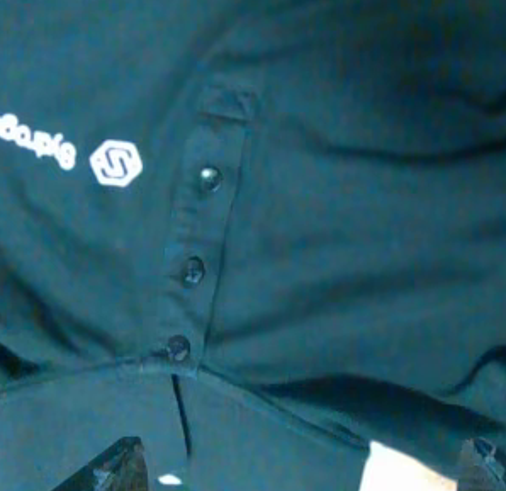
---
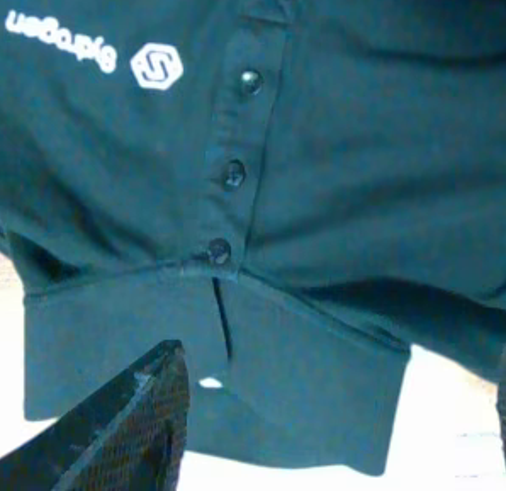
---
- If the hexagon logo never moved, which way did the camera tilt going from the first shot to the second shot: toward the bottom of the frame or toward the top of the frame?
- Toward the bottom of the frame.
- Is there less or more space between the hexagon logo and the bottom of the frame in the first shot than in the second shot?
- Less.
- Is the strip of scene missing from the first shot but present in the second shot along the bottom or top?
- Bottom.
